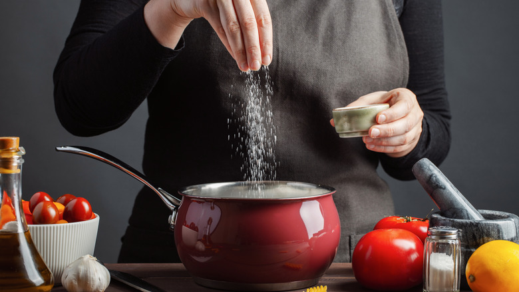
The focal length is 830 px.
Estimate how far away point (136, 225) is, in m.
1.431
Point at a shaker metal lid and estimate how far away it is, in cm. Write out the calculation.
Position in the image: (443, 232)
Edges: (427, 231), (458, 233)
Span in pixels = sqrt((458 - 427)^2 + (233 - 231)^2) = 31 px
Real span: about 3.5 cm
Distance = focal length * real span / span in pixels = 830 * 3.5 / 31 = 93.7 cm
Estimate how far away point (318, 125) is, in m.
1.403
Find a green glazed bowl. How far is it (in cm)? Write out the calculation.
Position in the image: (356, 119)
Edges: (335, 127), (388, 107)
Span in pixels = sqrt((388 - 335)^2 + (127 - 107)^2) = 57 px
Real span: about 8.1 cm
Distance = focal length * real span / span in pixels = 830 * 8.1 / 57 = 117.9 cm
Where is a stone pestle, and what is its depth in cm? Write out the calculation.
Position in the image: (444, 192)
Edges: (415, 163), (476, 220)
Span in pixels = sqrt((476 - 415)^2 + (220 - 163)^2) = 83 px
Real span: about 10.4 cm
Distance = focal length * real span / span in pixels = 830 * 10.4 / 83 = 104.0 cm
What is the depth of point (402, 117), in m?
1.265
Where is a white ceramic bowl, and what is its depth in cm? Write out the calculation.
Position in the image: (64, 243)
Edges: (39, 252), (96, 231)
Span in pixels = sqrt((96 - 39)^2 + (252 - 231)^2) = 61 px
Real span: about 7.3 cm
Distance = focal length * real span / span in pixels = 830 * 7.3 / 61 = 99.3 cm
